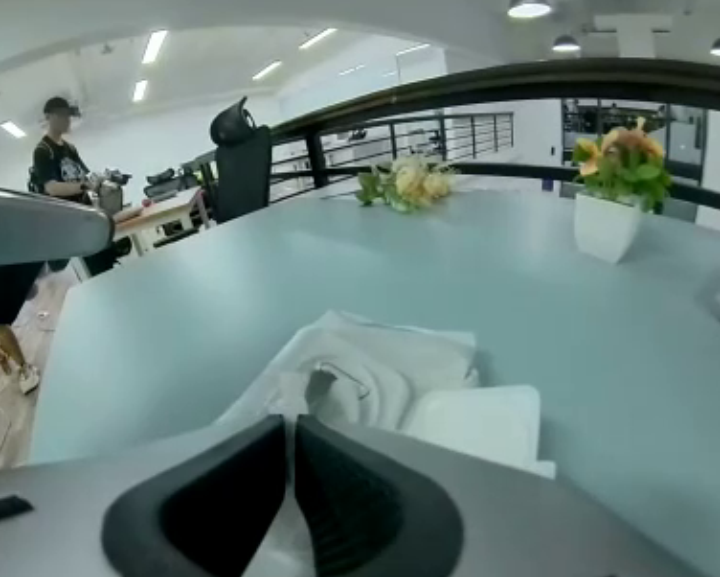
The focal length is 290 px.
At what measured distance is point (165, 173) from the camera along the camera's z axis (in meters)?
2.585

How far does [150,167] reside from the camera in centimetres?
424.3

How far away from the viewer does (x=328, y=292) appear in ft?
0.975

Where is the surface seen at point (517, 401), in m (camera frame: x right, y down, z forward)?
(0.063, 0.044, 0.107)

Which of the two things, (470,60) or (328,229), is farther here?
(470,60)

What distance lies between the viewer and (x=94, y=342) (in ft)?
0.807

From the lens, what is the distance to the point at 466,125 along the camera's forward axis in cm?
472.1

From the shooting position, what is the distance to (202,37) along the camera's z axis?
3.014 m

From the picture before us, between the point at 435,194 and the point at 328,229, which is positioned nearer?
the point at 328,229

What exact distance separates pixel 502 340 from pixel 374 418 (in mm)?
132

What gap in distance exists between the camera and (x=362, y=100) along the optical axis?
0.795 metres

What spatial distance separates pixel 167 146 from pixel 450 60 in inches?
208.20

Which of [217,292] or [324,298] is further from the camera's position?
[217,292]

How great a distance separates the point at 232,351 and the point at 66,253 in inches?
5.98

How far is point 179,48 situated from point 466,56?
4.656m

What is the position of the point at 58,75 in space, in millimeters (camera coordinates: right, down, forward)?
(-4154, -3134, 2099)

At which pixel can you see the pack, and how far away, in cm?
(372, 359), 14.8 cm

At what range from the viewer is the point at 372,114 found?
31.86 inches
